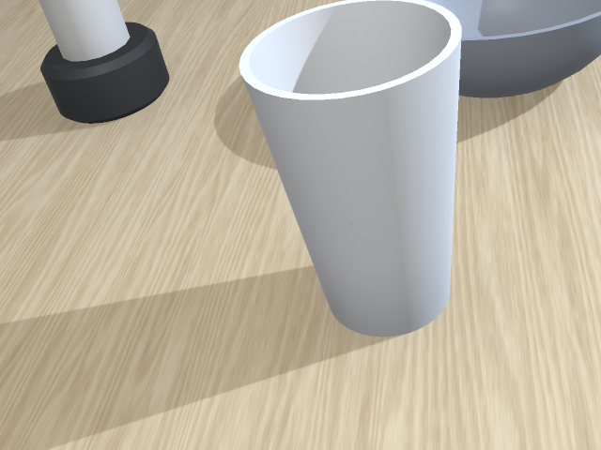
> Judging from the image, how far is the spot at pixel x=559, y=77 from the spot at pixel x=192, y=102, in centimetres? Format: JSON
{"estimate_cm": 20.4}
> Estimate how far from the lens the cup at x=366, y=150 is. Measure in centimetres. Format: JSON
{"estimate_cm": 20.2}
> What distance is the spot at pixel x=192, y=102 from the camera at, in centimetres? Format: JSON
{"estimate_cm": 43.0}
